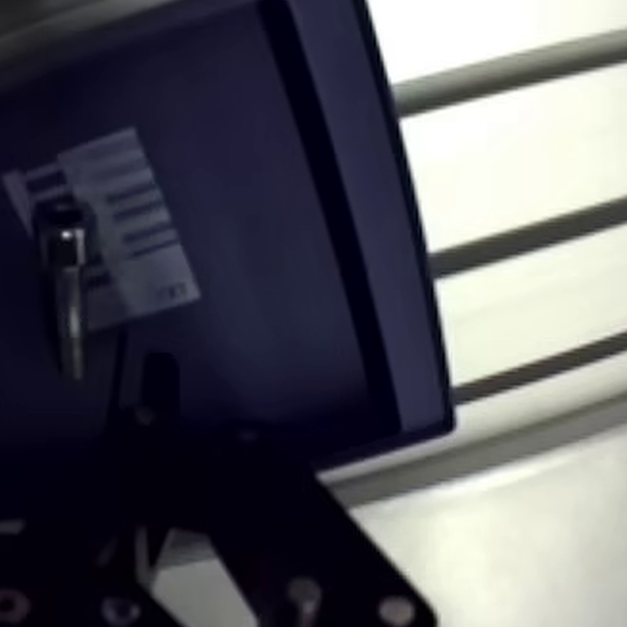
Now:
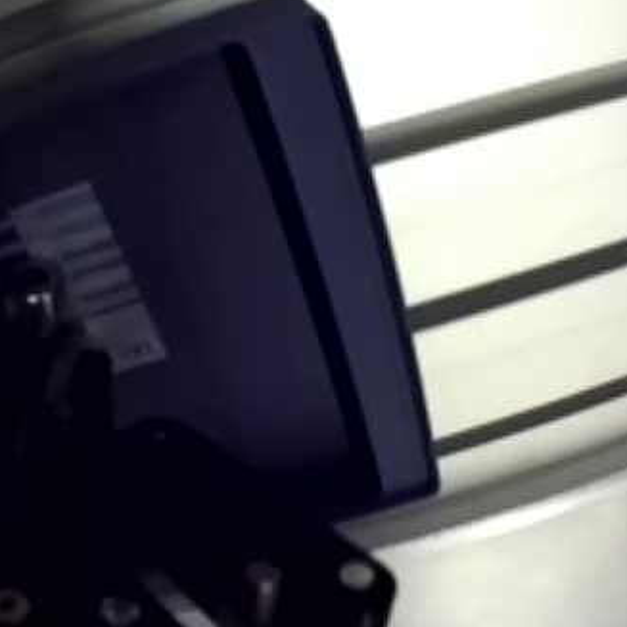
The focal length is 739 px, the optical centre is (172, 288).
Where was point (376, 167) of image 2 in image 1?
[402, 120]
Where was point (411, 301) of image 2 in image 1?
[432, 252]
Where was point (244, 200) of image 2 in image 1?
[277, 147]
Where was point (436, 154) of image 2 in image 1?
[451, 111]
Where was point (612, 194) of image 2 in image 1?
[613, 154]
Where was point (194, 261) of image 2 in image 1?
[229, 205]
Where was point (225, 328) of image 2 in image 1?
[256, 270]
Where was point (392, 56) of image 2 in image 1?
[412, 20]
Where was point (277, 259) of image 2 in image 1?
[305, 204]
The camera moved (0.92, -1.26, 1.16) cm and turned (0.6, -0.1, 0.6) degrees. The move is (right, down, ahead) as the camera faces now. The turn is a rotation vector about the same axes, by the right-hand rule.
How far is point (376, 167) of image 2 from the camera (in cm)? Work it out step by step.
In image 1: (402, 120)
Lens distortion: too large to triangulate
Depth by eye ≈ 16.6 cm
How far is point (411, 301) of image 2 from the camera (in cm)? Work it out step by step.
In image 1: (432, 252)
Lens distortion: too large to triangulate
Depth by eye ≈ 18.4 cm
